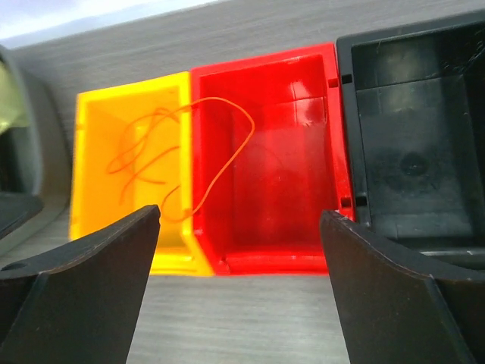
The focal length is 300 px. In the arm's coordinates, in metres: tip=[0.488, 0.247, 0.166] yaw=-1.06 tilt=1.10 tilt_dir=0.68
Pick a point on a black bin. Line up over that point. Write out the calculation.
Black bin: pixel (413, 79)
Going straight down, the gripper lands at: (287, 229)
Error right in the picture: about 0.120 m
Error up in the picture: about 0.134 m
Picture right, in the arm's axes = (cos(yaw), sin(yaw)) = (cos(-1.06), sin(-1.06)) = (0.489, -0.872)
Picture up, in the arm's axes = (-sin(yaw), cos(yaw)) = (0.872, 0.489)
Move = error right * picture right + error up * picture up = 0.120 * (0.489, -0.872) + 0.134 * (0.872, 0.489) = (0.176, -0.039) m
Goal = tip + move = (0.488, 0.247) + (0.176, -0.039) = (0.664, 0.208) m
Length of the move = sqrt(0.176^2 + (-0.039)^2) = 0.180 m
Lined up before the move (within 0.02 m)? 0.180 >= 0.02, so no
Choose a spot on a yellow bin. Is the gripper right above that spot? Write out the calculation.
Yellow bin: pixel (107, 110)
Going straight down, the gripper lands at: (287, 229)
Error right in the picture: about -0.165 m
Error up in the picture: about 0.113 m
Picture right, in the arm's axes = (cos(yaw), sin(yaw)) = (cos(-1.06), sin(-1.06)) = (0.489, -0.872)
Picture up, in the arm's axes = (-sin(yaw), cos(yaw)) = (0.872, 0.489)
Move = error right * picture right + error up * picture up = -0.165 * (0.489, -0.872) + 0.113 * (0.872, 0.489) = (0.018, 0.199) m
Goal = tip + move = (0.488, 0.247) + (0.018, 0.199) = (0.506, 0.446) m
Length of the move = sqrt(0.018^2 + 0.199^2) = 0.200 m
Lined up (within 0.02 m)? 0.200 >= 0.02, so no
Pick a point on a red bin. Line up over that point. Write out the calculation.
Red bin: pixel (256, 221)
Going straight down, the gripper lands at: (287, 229)
Error right in the picture: about -0.031 m
Error up in the picture: about 0.007 m
Picture right, in the arm's axes = (cos(yaw), sin(yaw)) = (cos(-1.06), sin(-1.06)) = (0.489, -0.872)
Picture up, in the arm's axes = (-sin(yaw), cos(yaw)) = (0.872, 0.489)
Move = error right * picture right + error up * picture up = -0.031 * (0.489, -0.872) + 0.007 * (0.872, 0.489) = (-0.009, 0.030) m
Goal = tip + move = (0.488, 0.247) + (-0.009, 0.030) = (0.479, 0.277) m
Length of the move = sqrt((-0.009)^2 + 0.030^2) = 0.031 m
Lined up before the move (within 0.02 m)? 0.031 >= 0.02, so no
